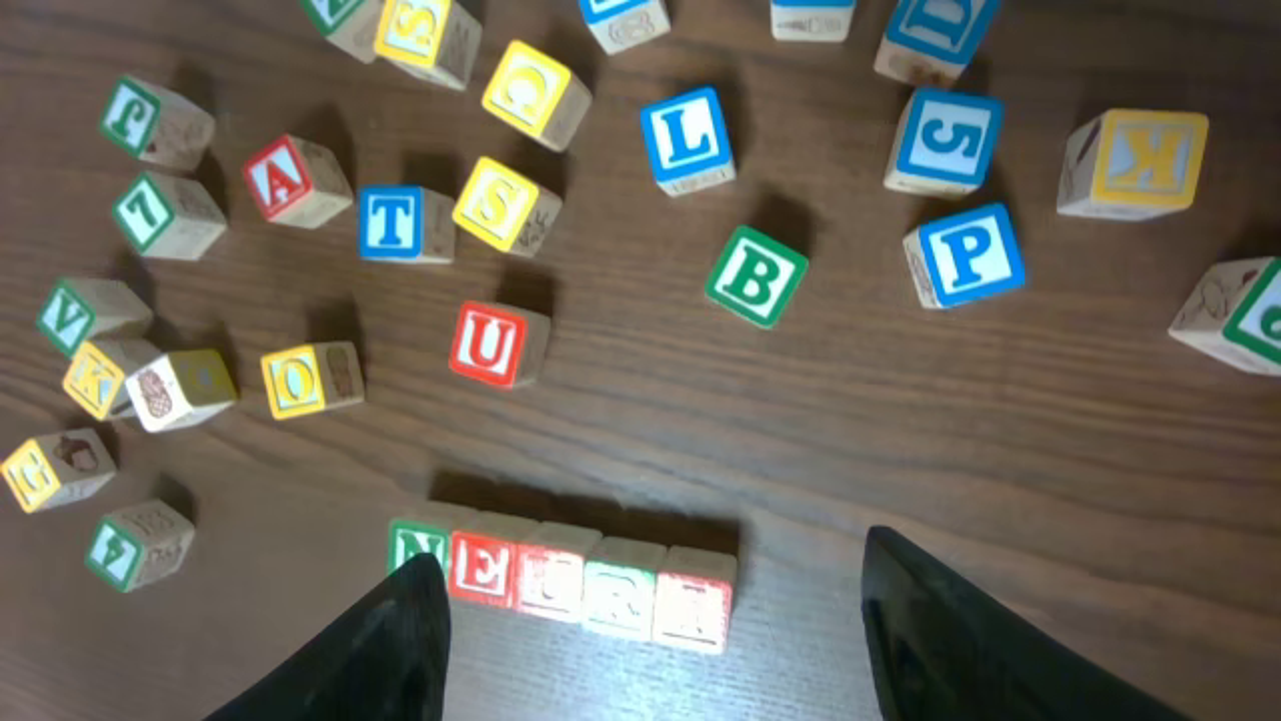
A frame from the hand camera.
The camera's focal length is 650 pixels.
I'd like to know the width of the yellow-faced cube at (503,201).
4.0 centimetres

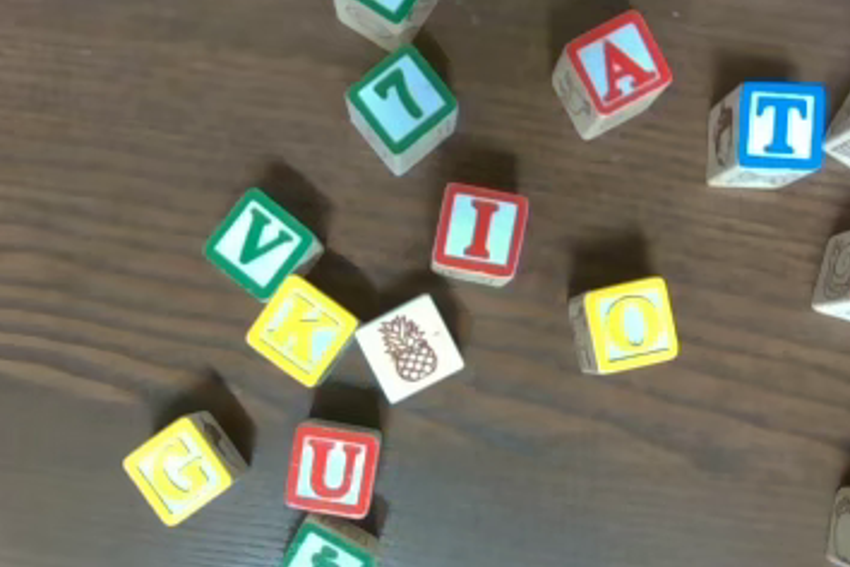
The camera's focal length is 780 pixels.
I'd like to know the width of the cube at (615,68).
3.8 centimetres

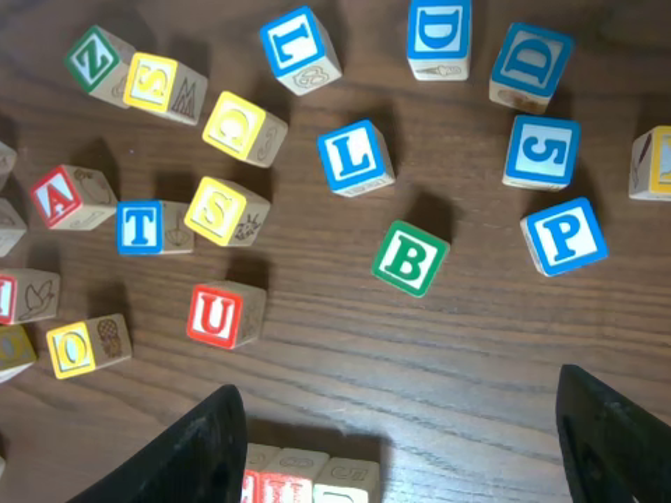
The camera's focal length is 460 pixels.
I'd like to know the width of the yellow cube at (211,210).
4.0 centimetres

